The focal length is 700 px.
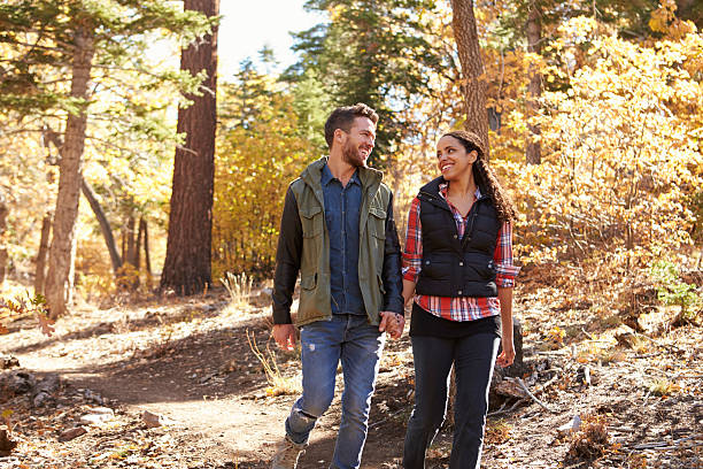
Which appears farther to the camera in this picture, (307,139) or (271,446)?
(307,139)

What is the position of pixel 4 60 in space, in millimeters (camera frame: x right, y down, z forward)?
(-4822, -2415, 9680)

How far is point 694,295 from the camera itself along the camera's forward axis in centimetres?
632

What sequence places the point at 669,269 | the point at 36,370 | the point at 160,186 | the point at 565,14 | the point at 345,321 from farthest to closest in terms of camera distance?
the point at 160,186 → the point at 565,14 → the point at 36,370 → the point at 669,269 → the point at 345,321

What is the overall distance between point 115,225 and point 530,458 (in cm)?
2558

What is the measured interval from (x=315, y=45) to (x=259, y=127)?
8045 mm

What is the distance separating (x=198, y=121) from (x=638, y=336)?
9290 mm

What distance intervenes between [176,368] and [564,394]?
16.0 ft

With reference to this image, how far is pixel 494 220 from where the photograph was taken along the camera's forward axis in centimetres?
360

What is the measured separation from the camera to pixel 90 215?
24.6 meters

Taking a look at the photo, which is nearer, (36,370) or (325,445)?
(325,445)

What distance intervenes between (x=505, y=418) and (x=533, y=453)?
64 centimetres

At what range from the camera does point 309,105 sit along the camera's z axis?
18219mm

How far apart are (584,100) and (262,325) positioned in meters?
4.93

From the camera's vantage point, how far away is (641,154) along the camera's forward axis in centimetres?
812

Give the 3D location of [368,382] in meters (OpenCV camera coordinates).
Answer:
(0.08, 0.73, 3.44)

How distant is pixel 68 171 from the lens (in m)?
11.5

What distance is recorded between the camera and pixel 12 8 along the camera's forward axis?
30.5ft

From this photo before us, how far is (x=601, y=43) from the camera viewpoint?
28.6 ft

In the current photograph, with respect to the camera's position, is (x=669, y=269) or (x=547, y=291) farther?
(x=547, y=291)

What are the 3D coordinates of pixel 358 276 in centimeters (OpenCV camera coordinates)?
(4, 21, 345)

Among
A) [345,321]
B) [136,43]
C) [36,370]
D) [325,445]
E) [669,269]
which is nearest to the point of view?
[345,321]

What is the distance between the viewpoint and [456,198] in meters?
3.67
